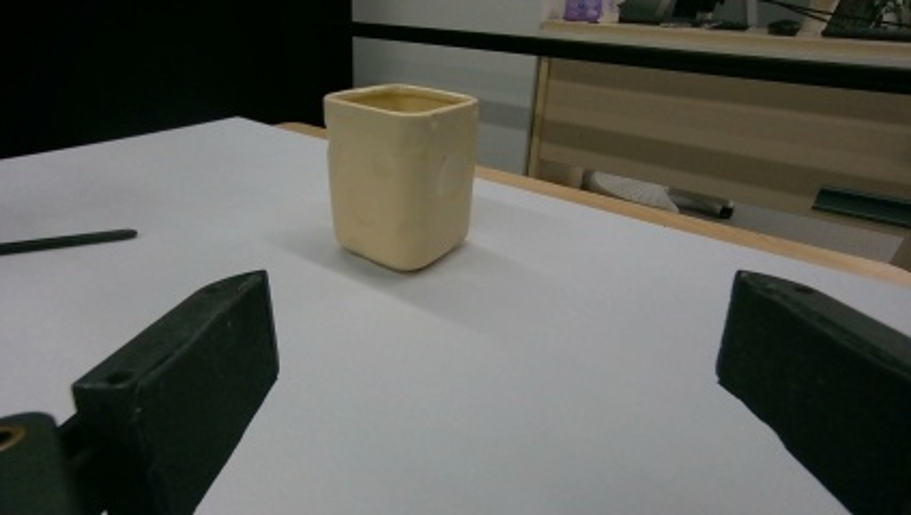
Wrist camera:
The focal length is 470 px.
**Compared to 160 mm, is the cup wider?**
no

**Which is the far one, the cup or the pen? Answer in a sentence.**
As for the cup and the pen, the farther away is the pen.

